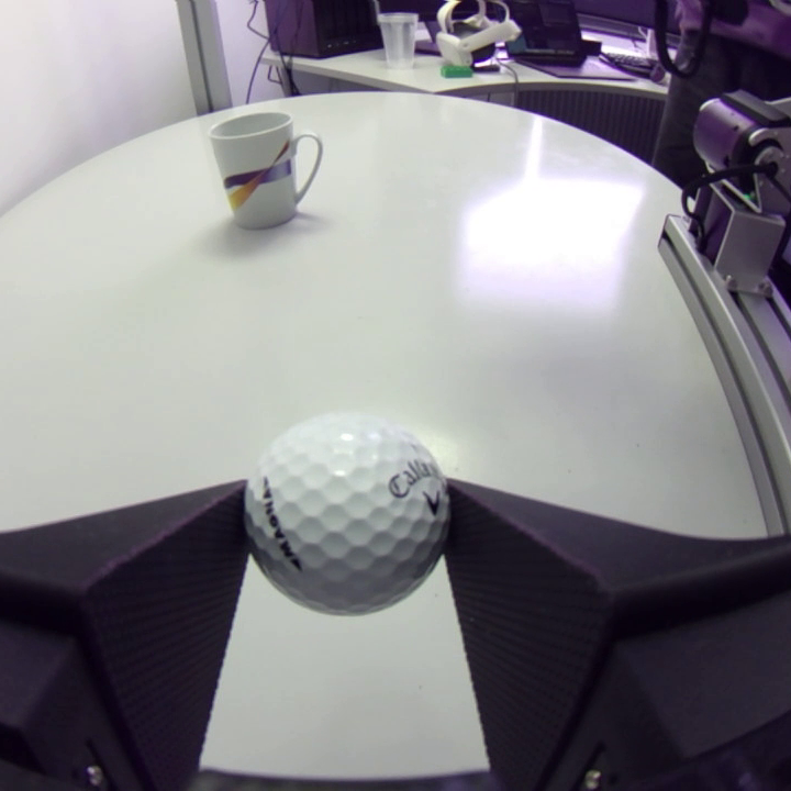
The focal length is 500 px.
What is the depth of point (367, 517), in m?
0.11
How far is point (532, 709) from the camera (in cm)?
6.8
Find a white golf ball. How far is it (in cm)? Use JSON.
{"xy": [347, 487], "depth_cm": 11.1}
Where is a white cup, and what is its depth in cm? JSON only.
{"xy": [255, 144], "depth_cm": 40.4}
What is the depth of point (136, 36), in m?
0.88
